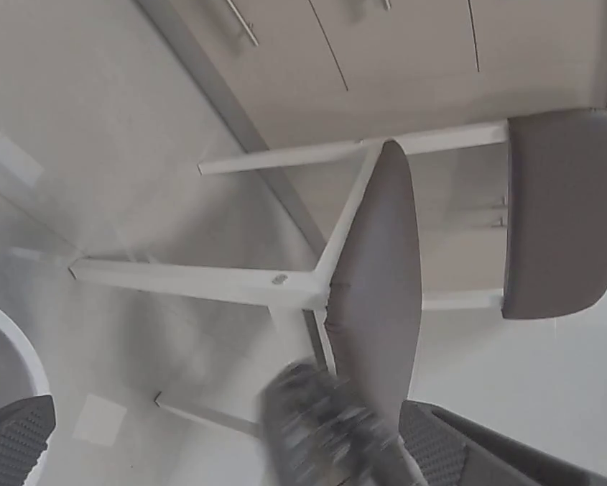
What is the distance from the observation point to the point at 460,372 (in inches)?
41.94

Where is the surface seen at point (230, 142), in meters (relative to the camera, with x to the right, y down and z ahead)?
(-0.175, -0.246, 0.875)

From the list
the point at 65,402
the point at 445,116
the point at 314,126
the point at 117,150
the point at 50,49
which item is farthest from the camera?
the point at 314,126

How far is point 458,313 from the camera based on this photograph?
1.165 metres

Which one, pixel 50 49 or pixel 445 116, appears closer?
pixel 50 49

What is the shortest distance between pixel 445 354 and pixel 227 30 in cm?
104.7

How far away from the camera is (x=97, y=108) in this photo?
1.723 feet

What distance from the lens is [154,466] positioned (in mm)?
666

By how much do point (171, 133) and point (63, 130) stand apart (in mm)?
246

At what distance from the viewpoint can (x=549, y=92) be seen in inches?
21.14

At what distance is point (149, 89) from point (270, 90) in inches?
9.23

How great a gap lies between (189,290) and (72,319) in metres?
0.261

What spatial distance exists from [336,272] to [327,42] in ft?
1.375

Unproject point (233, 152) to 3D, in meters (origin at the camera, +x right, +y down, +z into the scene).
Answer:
(-0.170, -0.223, 0.888)

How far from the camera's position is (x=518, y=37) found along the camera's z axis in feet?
1.553

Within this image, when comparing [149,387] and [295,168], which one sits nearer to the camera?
[149,387]

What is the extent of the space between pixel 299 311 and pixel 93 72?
51.2 cm

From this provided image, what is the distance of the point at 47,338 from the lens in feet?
1.506

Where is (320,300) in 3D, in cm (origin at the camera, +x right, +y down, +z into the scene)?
(1.5, 5.0, 33.1)

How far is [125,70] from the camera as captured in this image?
1.883 ft

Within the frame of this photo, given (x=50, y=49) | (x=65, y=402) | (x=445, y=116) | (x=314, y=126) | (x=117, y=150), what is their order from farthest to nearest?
1. (x=314, y=126)
2. (x=445, y=116)
3. (x=117, y=150)
4. (x=65, y=402)
5. (x=50, y=49)

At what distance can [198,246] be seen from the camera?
0.782m

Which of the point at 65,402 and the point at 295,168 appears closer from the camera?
the point at 65,402
